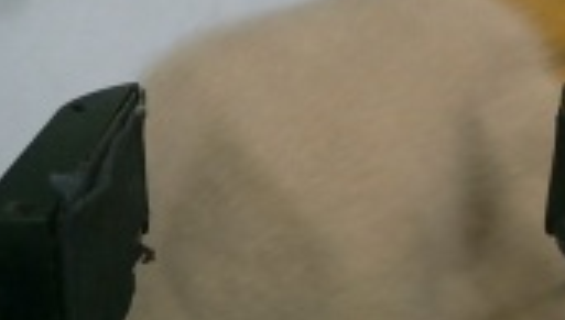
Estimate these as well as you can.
Operator: The spot at [87, 278] or the spot at [325, 229], which one's closer?
Robot: The spot at [87, 278].
Operator: From the spot at [401, 8], how far is the spot at [239, 41] (m)? No need to be exact.
Robot: 0.03 meters.
Operator: How far away does the spot at [401, 8] sit from the point where this was shot (m)? No need to be exact.
Robot: 0.15 meters.
Operator: Which of the two, the spot at [143, 61] or the spot at [249, 265], is further from the camera?
Robot: The spot at [143, 61].
Operator: Depth of the spot at [239, 41] from the viewer (m)? No need to be exact.
Robot: 0.15 meters.
